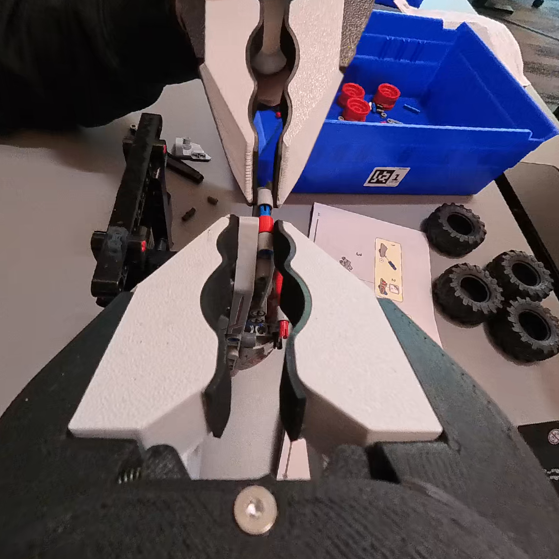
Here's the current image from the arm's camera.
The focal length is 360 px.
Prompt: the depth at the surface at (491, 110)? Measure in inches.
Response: 16.8 inches from the camera.

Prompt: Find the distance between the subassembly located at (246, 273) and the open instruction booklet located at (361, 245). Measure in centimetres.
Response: It comes to 25.1 centimetres.

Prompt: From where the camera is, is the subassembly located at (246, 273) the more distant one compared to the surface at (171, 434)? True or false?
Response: True.

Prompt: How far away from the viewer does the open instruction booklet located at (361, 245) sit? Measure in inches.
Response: Its depth is about 14.7 inches.

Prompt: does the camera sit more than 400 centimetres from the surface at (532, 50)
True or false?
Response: False.

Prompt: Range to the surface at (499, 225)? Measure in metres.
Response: 0.433 metres from the camera.

